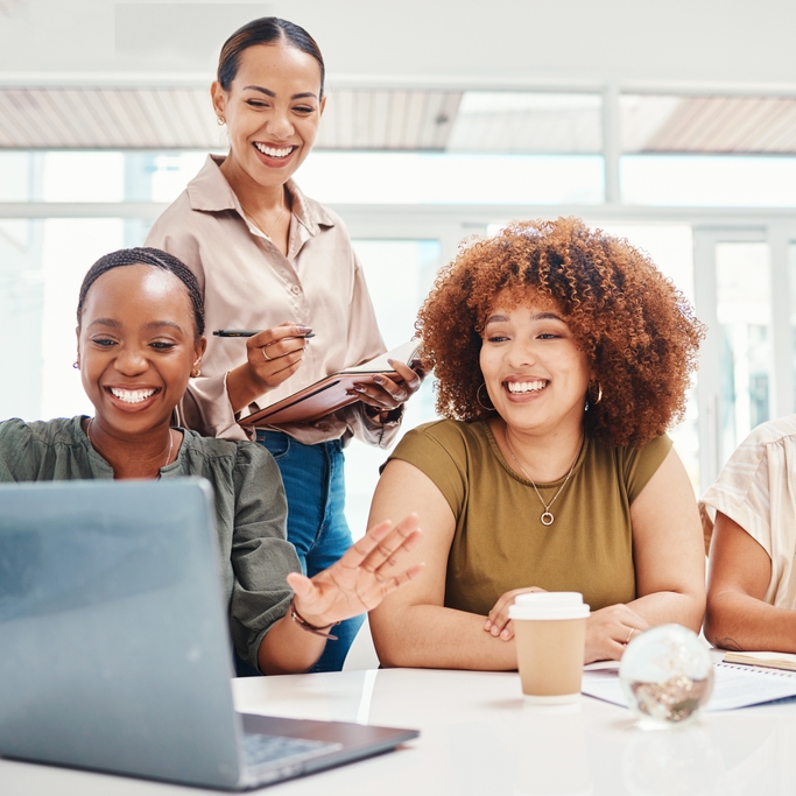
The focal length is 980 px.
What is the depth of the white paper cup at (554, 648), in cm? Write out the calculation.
Edge pixels: (549, 591), (549, 704)
Real size ≈ 12.2 cm
Size in pixels = 704 − 591 = 113 px
Distance = focal length × real size / size in pixels = 980 × 12.2 / 113 = 105.8 cm
